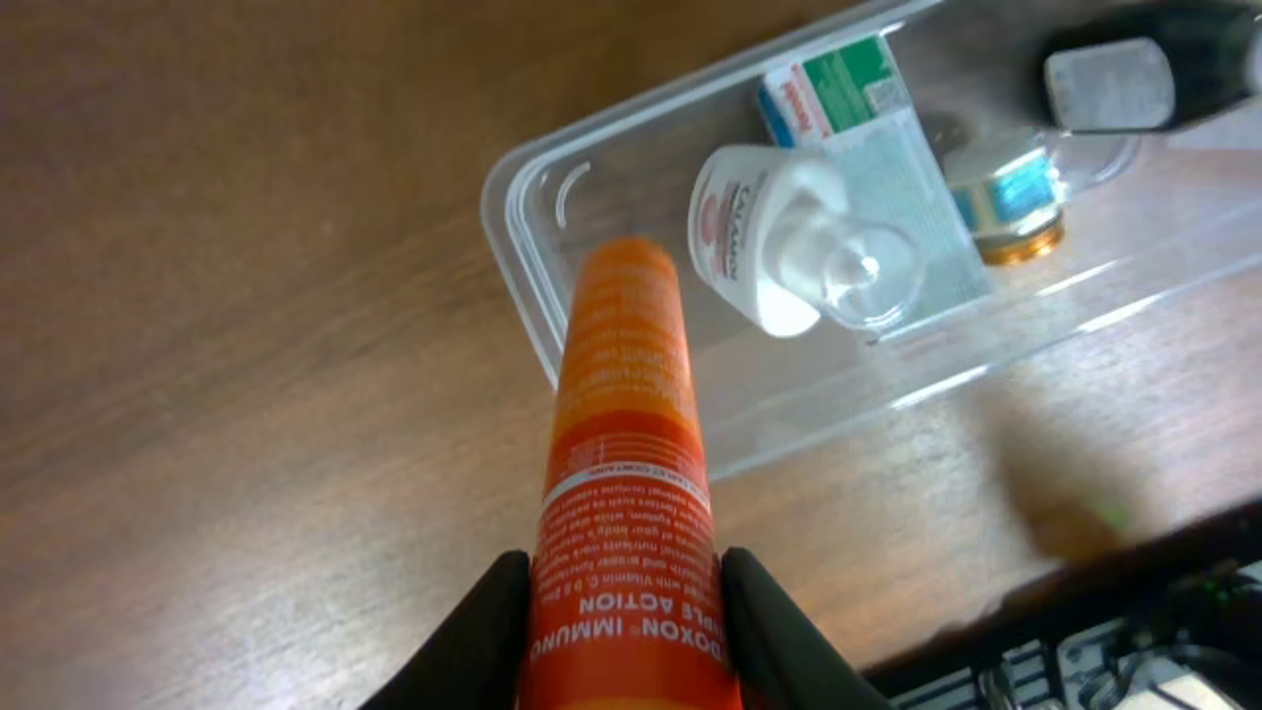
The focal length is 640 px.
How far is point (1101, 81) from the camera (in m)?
0.259
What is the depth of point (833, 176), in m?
0.202
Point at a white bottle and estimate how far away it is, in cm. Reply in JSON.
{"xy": [799, 263], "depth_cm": 18.4}
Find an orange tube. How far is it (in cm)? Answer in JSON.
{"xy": [628, 647], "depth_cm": 7.0}
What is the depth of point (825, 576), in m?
0.379
